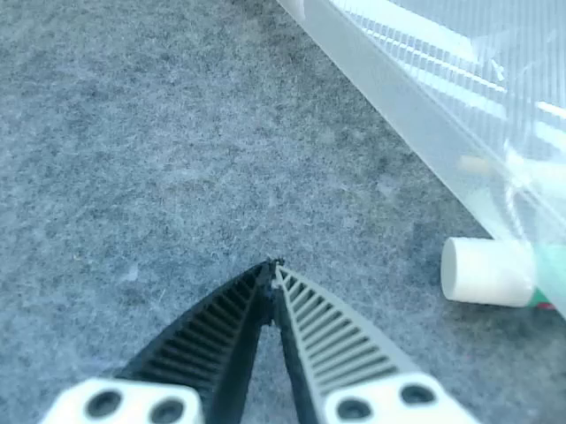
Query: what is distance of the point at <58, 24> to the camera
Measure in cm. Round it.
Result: 19
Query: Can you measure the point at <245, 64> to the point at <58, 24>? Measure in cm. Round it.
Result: 9
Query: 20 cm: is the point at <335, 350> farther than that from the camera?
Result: no
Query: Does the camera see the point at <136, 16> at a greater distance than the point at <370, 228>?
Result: yes
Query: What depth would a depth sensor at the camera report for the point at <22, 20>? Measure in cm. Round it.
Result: 19
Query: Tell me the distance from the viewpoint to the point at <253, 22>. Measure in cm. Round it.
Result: 17
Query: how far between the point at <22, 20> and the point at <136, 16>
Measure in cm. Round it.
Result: 6
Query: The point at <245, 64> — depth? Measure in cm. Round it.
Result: 17
